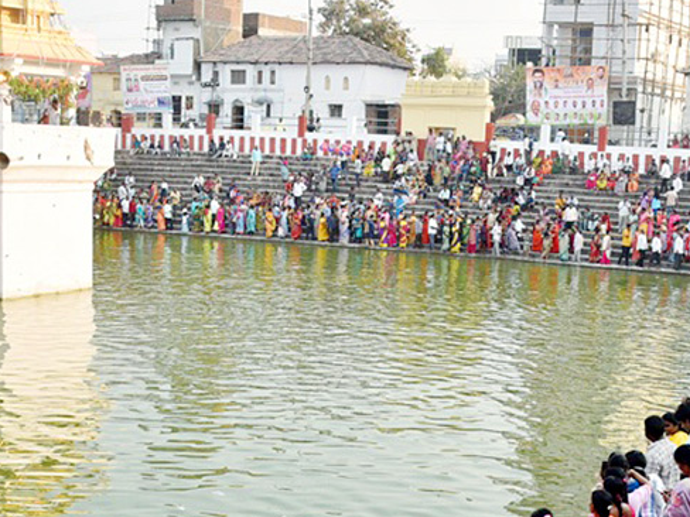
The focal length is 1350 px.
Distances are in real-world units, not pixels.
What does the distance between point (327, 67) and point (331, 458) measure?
40567mm

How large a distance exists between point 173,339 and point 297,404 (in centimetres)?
485

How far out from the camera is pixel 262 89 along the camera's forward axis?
54.4 m

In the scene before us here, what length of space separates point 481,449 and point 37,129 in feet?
45.5

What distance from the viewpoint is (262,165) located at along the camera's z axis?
41937 mm

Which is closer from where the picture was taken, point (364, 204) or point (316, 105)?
point (364, 204)

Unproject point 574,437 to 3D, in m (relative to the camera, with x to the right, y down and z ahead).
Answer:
(2.45, 1.90, 14.32)

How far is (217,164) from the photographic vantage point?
4248 cm

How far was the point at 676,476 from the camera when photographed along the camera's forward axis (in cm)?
910

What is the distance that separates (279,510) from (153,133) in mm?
34576

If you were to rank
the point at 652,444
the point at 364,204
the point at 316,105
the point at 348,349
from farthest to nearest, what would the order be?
the point at 316,105, the point at 364,204, the point at 348,349, the point at 652,444

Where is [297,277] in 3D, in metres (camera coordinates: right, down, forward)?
(-0.99, 0.41, 28.52)

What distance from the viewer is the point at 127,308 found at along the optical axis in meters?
23.4

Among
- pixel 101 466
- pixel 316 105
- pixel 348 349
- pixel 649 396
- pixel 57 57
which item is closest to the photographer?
pixel 101 466

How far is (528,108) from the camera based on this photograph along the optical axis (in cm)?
4189

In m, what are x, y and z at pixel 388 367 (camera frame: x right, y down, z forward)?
(0.58, 1.48, 18.20)

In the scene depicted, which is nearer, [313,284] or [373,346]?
[373,346]

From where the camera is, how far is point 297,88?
53.5 m

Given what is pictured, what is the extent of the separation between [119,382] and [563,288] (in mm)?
13505

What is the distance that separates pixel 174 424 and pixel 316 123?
113 feet

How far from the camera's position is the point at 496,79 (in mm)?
78155

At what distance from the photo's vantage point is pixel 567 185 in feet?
123
